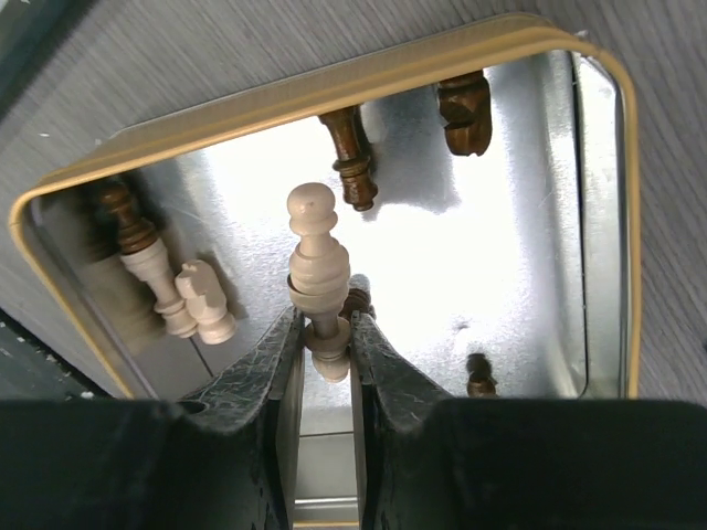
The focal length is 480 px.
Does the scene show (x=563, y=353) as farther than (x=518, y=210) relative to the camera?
Yes

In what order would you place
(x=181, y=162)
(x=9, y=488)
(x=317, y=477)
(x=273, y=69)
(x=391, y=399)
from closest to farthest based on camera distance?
(x=9, y=488) < (x=391, y=399) < (x=273, y=69) < (x=181, y=162) < (x=317, y=477)

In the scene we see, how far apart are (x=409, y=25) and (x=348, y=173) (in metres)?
0.052

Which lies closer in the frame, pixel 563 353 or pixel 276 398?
pixel 276 398

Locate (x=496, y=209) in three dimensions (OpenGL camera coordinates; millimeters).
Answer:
(55, 22, -187)

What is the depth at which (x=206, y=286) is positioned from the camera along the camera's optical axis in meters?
0.204

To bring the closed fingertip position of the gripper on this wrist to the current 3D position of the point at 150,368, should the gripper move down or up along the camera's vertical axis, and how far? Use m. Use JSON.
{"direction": "down", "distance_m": 0.028}

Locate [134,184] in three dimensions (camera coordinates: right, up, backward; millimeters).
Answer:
(-92, 34, -197)

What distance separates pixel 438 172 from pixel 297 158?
54 millimetres

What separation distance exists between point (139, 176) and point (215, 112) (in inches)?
2.44

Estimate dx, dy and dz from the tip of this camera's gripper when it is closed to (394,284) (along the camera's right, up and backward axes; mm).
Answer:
(26, 9, -61)

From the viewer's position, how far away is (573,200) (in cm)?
18.1

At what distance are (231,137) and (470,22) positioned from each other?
3.51 inches

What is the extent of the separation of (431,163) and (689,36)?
0.088 meters

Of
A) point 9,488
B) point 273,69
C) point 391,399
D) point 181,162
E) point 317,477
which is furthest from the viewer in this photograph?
point 317,477

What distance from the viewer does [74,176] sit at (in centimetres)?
13.7

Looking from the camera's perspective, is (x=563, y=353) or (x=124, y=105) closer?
(x=124, y=105)

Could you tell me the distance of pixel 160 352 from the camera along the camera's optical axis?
214 mm

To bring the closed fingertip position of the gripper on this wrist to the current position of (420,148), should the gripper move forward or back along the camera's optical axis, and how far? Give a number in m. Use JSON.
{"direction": "forward", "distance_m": 0.028}

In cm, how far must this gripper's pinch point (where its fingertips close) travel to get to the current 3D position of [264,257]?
7.1

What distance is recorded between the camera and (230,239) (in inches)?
8.13

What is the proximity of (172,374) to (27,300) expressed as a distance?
9.6cm

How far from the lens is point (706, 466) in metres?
0.032

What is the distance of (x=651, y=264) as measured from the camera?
0.641 ft

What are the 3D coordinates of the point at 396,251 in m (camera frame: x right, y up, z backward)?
(0.018, 0.006, -0.201)

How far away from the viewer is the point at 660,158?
0.567 ft

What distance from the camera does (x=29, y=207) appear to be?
0.150m
